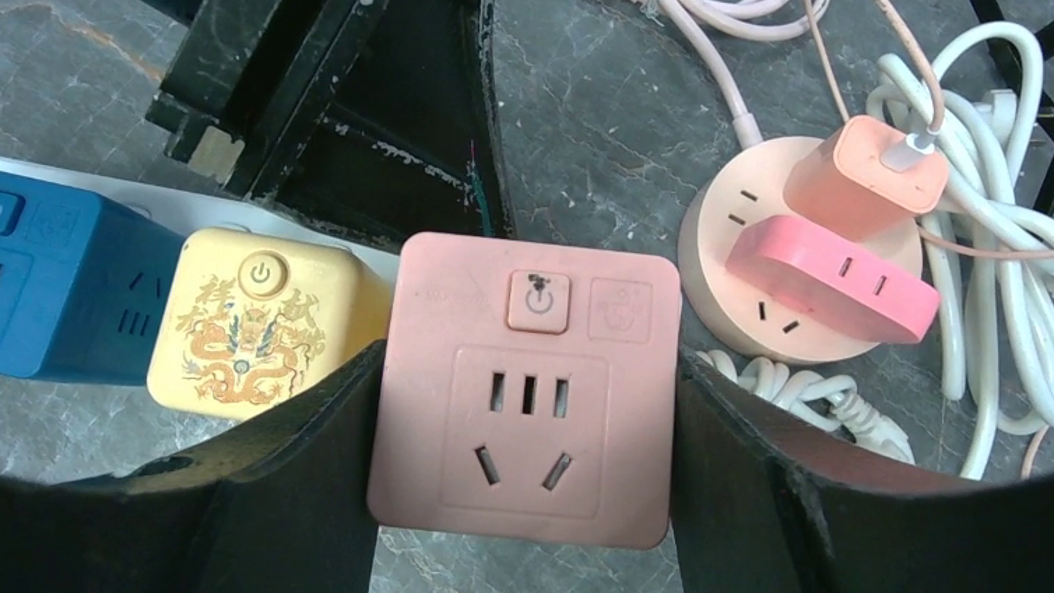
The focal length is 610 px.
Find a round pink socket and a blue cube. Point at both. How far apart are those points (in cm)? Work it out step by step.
Round pink socket: pixel (720, 246), depth ≈ 25.6 cm
Blue cube: pixel (41, 288), depth ≈ 17.8 cm
Difference across the image ≈ 22.6 cm
Depth difference = 25.6 − 17.8 = 7.8 cm
Straight-line distance = √(difference across the image² + depth difference²) = √(22.6² + 7.8²) = 23.9 cm
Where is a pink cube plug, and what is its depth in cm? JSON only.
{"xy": [523, 386], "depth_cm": 11.7}
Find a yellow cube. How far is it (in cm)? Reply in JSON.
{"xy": [257, 323], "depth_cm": 17.9}
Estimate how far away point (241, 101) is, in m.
0.114
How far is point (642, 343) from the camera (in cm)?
12.1
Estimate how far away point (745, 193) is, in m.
0.261
